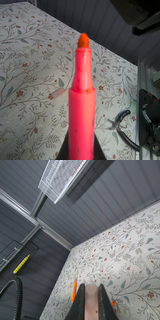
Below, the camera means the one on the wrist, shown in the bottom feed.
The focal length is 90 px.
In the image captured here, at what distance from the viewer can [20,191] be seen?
0.733 meters

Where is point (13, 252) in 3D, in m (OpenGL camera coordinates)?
(-0.464, -0.083, -0.715)

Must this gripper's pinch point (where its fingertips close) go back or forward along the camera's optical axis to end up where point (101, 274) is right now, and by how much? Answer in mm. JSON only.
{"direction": "forward", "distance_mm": 330}

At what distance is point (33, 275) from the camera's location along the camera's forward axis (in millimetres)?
759

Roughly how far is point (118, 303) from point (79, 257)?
0.448 meters

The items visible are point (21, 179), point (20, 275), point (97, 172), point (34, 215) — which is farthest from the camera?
point (34, 215)

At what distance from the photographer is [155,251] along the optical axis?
27.8 centimetres

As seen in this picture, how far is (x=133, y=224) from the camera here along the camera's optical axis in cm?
43.7

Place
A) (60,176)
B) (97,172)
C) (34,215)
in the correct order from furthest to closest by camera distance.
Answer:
(34,215) > (97,172) > (60,176)

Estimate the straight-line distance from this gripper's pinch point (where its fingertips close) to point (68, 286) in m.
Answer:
0.552

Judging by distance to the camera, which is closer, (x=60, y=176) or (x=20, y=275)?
(x=60, y=176)

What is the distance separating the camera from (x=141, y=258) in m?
0.305

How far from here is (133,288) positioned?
27.5cm

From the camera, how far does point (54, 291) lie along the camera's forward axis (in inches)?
27.71

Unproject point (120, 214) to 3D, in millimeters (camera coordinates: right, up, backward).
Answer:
(268, 156, -557)

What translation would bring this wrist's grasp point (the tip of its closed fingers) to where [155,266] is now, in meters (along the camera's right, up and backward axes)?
(0.227, -0.032, -0.161)

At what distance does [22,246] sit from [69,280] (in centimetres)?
44.0

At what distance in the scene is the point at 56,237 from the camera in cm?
95.1

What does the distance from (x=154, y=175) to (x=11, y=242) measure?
967 millimetres

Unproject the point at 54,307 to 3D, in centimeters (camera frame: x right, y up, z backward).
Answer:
(-15.2, -38.7, -58.2)

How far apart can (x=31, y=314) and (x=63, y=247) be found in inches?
20.85

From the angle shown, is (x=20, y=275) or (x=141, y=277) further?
(x=20, y=275)

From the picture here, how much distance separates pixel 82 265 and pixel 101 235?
0.238 meters

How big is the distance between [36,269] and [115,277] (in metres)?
0.653

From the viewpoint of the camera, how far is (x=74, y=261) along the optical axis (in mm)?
751

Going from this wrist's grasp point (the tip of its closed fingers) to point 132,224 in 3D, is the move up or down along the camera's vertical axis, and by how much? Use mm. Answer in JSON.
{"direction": "up", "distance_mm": 124}
